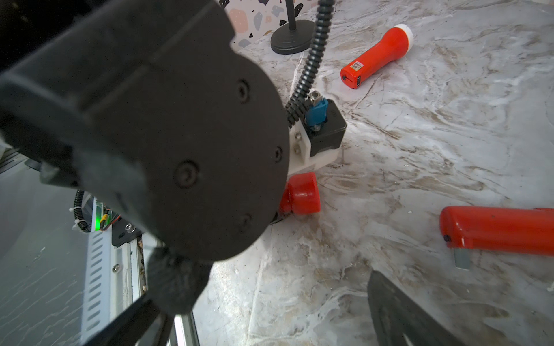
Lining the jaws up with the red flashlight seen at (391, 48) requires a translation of 19.3 centimetres to the right and 11.5 centimetres up.
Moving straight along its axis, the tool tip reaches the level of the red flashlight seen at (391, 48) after 31.0 centimetres.
